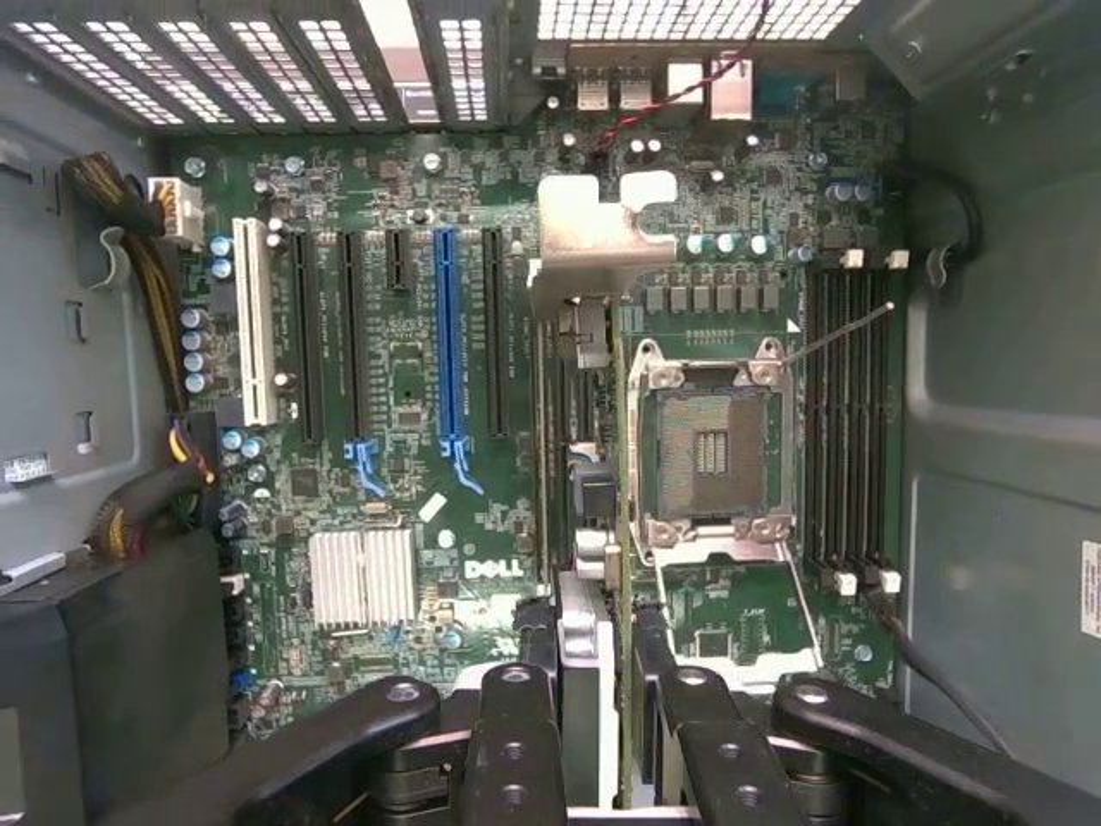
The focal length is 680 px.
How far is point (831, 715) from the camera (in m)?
0.094
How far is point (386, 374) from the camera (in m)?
0.297
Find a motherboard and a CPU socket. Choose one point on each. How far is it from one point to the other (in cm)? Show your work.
Motherboard: at (444, 439), depth ~ 29.1 cm
CPU socket: at (709, 422), depth ~ 30.5 cm
Gap across the image ~ 11.7 cm
Depth gap = 30.5 - 29.1 = 1.4 cm
Distance = sqrt(gap across the image**2 + depth gap**2) = sqrt(11.7**2 + 1.4**2) = 11.8 cm
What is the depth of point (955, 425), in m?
0.280
